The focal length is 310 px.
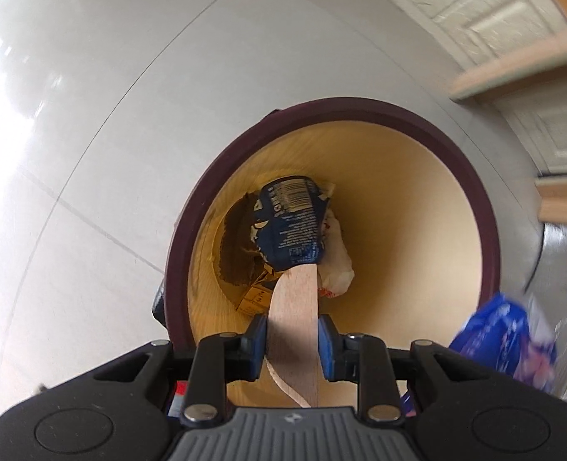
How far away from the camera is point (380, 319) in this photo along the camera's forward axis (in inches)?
12.76

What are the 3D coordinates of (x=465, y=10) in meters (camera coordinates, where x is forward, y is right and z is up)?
(0.579, 0.486, 0.613)

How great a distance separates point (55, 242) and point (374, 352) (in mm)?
718

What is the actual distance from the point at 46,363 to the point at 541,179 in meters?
1.677

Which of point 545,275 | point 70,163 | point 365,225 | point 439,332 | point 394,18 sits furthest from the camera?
point 545,275

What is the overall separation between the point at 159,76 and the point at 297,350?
2.245 ft

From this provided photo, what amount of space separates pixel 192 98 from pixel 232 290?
0.455 metres

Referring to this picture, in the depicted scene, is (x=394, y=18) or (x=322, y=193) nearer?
(x=322, y=193)

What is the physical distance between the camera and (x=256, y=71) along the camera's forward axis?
2.138 ft

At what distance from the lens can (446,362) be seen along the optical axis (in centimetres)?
8.0

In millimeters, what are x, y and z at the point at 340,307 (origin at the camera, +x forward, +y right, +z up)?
(388, 74, -99)

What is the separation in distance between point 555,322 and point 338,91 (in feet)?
3.238

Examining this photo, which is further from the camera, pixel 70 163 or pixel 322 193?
pixel 70 163

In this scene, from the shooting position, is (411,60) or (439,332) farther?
(411,60)

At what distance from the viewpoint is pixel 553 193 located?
834 millimetres

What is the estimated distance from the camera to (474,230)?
21.5 centimetres

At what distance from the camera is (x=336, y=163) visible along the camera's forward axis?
0.964ft

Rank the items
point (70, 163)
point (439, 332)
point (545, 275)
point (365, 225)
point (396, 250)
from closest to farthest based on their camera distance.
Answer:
point (439, 332), point (396, 250), point (365, 225), point (70, 163), point (545, 275)

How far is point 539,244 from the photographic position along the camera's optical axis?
0.914 meters

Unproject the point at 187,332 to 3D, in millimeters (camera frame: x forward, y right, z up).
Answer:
(166, -56, -58)

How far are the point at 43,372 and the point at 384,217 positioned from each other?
0.833 metres

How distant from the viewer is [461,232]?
0.229 meters

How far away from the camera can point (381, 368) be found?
0.077 metres
